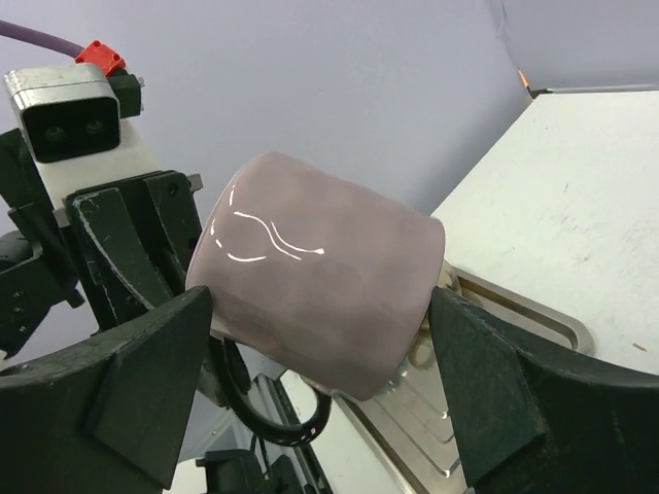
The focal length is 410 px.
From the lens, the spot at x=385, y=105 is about 681 mm away.
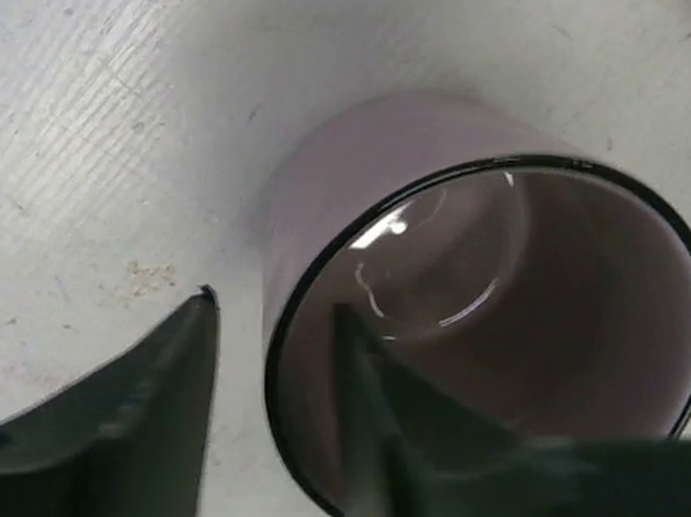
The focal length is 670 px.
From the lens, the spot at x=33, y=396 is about 219 mm away.
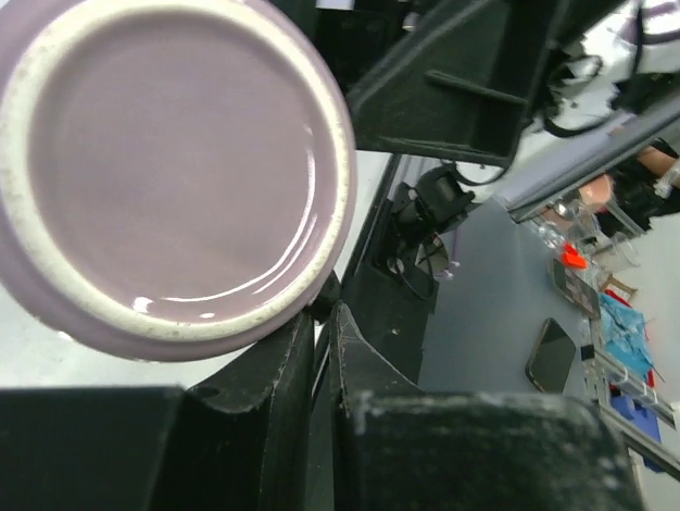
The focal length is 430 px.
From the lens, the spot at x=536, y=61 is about 150 mm away.
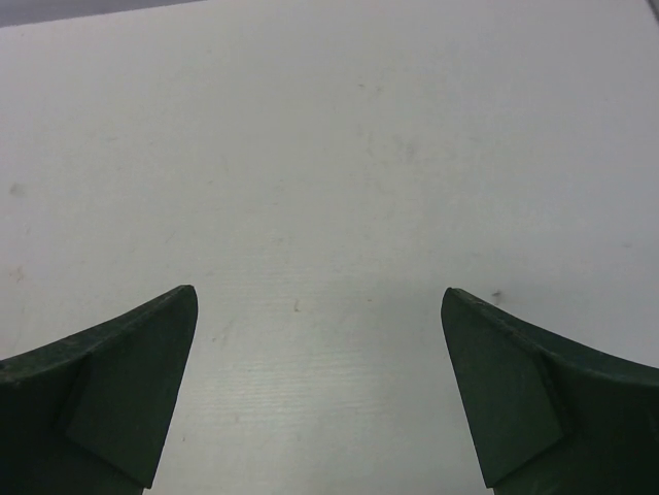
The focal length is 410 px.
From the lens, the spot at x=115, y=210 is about 366 mm away.
